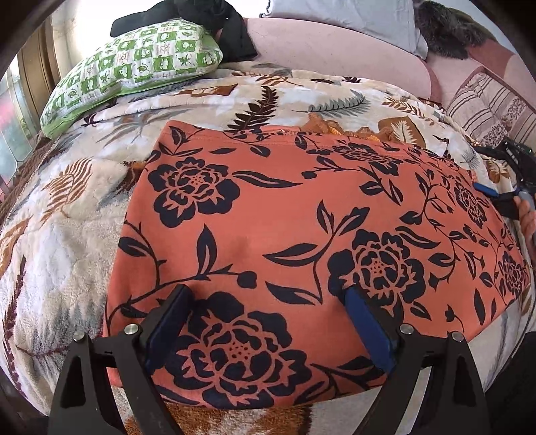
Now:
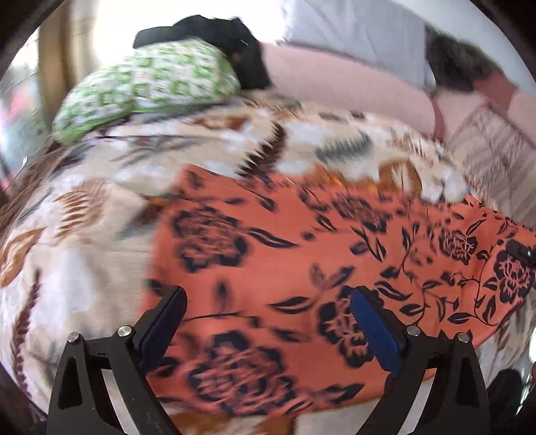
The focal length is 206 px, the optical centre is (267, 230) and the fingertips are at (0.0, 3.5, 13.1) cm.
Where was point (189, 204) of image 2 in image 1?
[172, 158]
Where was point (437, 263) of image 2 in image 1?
[458, 214]
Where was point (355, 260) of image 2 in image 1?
[369, 201]
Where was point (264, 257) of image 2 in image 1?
[259, 200]
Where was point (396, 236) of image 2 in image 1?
[411, 181]
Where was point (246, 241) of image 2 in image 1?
[237, 185]
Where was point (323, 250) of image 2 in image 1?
[329, 190]
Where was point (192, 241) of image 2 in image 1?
[176, 191]
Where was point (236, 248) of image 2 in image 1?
[226, 194]
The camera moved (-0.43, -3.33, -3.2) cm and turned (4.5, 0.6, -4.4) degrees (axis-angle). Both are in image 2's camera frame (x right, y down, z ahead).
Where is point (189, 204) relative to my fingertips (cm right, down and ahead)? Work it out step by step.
Match in image 1: (172, 158)
Lens distortion: too large to triangulate
Estimated depth ≈ 20.8 cm
Right of the camera ≈ -8.3 cm
Down from the camera ≈ -2.8 cm
From the fingertips = (right, down, depth) - fingertips = (-8.3, -2.8, 20.8) - (0.0, 3.5, 13.1) = (-8.3, -6.3, 7.7) cm
Would the fingertips close on that exact spot? no
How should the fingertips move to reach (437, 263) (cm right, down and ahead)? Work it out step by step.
Match in image 1: (458, 214)
Lens distortion: too large to triangulate
Estimated depth ≈ 19.4 cm
Right of the camera ≈ 21.8 cm
Down from the camera ≈ 4.2 cm
From the fingertips = (right, down, depth) - fingertips = (21.8, 4.2, 19.4) - (0.0, 3.5, 13.1) = (21.8, 0.7, 6.3) cm
Would the fingertips close on that exact spot? no
